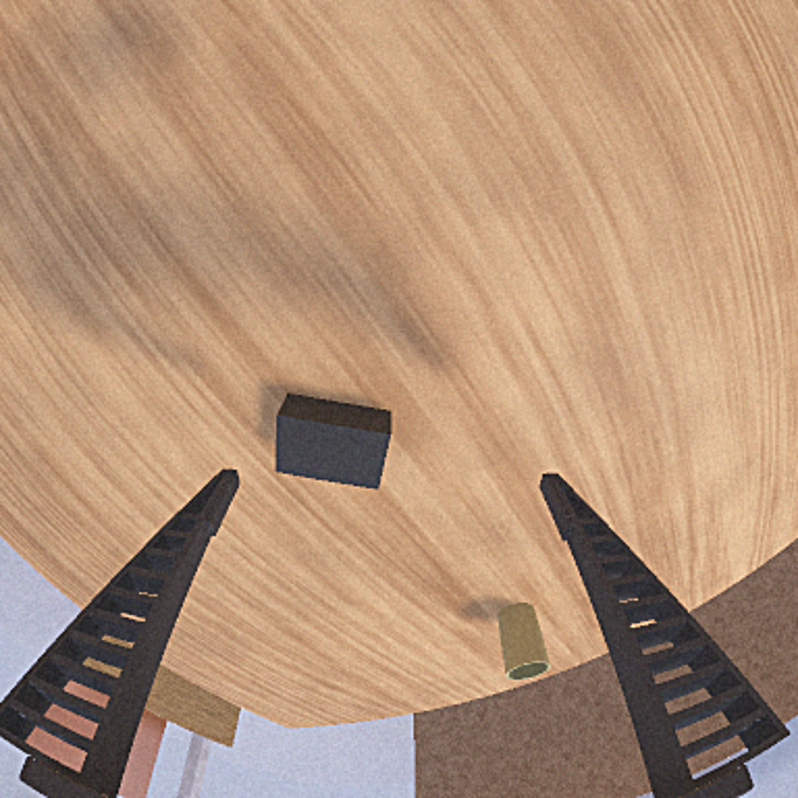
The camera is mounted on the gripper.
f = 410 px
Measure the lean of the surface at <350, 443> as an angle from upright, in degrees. 90
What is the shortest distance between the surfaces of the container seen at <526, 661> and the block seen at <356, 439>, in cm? 15.6
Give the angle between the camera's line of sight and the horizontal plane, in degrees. 62
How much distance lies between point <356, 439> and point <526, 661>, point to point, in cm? 18.6
